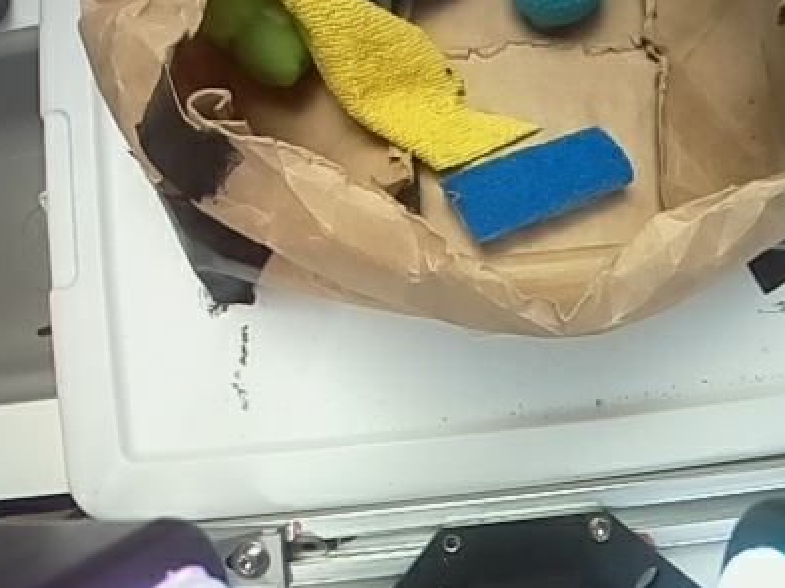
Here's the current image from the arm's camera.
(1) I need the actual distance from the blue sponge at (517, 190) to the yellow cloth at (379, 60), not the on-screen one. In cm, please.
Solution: Just about 7.4 centimetres.
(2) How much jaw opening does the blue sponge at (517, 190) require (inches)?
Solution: I'd estimate 1.1 inches.
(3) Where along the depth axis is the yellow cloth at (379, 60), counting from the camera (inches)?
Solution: Looks like 10.1 inches.
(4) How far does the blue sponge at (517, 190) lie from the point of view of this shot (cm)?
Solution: 25.9 centimetres or so.
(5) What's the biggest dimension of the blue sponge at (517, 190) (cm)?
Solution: My estimate is 6.9 centimetres.
